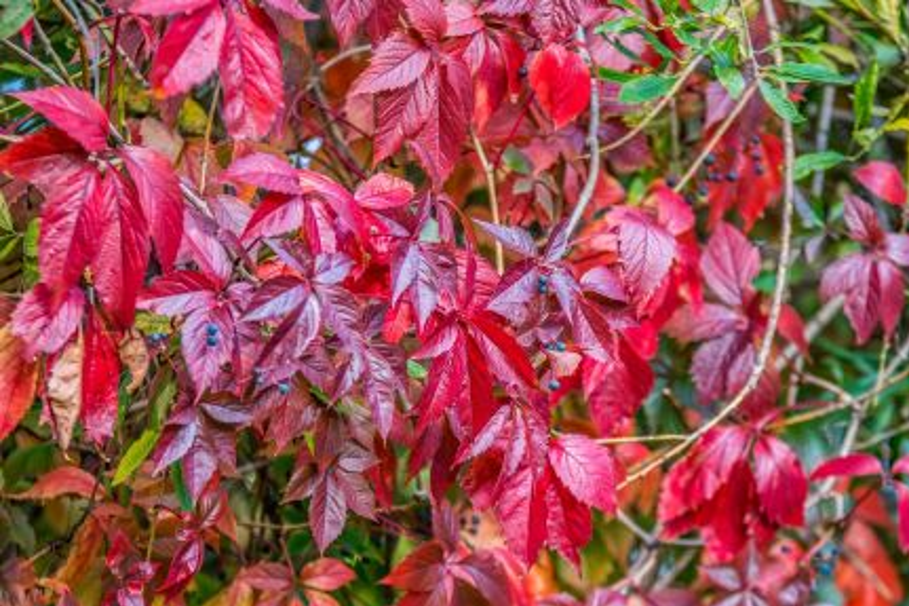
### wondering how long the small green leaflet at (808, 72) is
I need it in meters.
0.041 meters end to end.

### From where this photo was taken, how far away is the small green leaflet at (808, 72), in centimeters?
The small green leaflet at (808, 72) sits about 103.0 centimeters away.

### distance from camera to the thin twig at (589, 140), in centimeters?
Roughly 112.5 centimeters from the viewpoint.

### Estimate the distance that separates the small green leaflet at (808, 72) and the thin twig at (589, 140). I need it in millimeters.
About 147 millimeters, straight-line.

